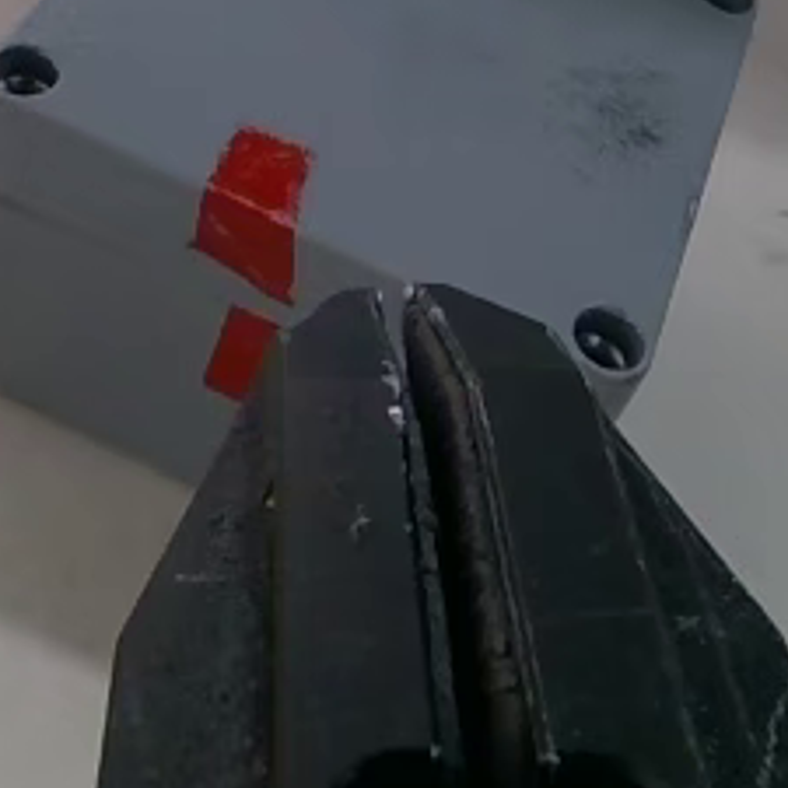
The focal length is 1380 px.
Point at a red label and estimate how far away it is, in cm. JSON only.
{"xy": [250, 204], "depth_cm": 13.9}
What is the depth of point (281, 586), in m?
0.065
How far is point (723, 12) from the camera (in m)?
0.172
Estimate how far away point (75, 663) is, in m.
0.160
